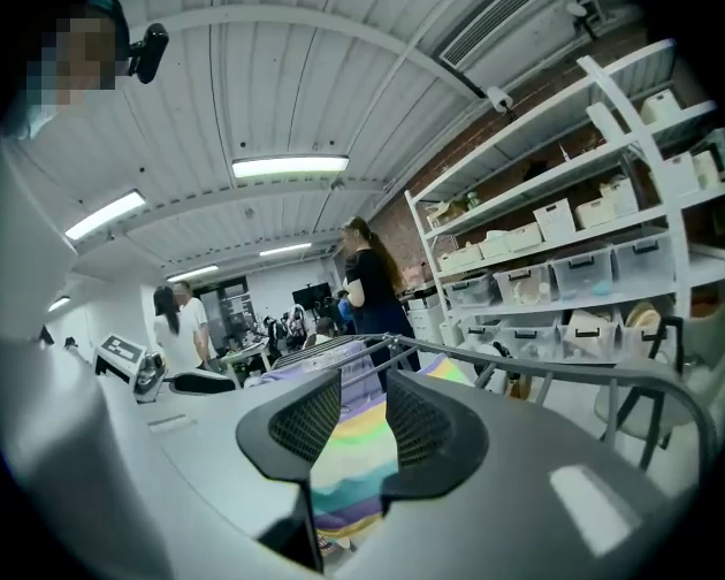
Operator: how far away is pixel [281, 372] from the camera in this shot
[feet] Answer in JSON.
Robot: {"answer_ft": 1.7}
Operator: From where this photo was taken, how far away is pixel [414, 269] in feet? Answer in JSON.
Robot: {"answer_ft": 7.4}
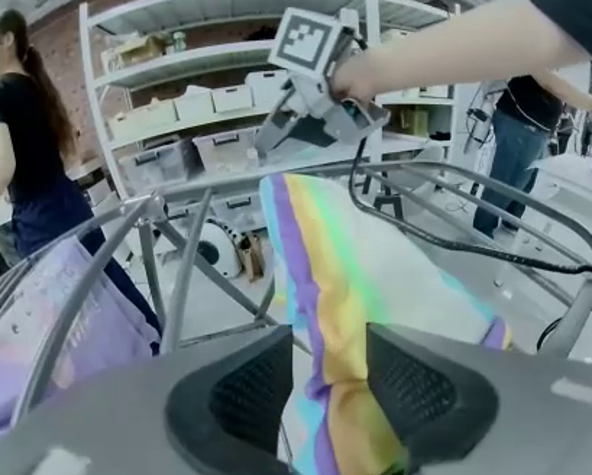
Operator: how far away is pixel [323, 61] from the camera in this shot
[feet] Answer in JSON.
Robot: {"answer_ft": 0.6}
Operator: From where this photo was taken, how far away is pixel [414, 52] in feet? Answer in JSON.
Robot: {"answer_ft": 0.5}
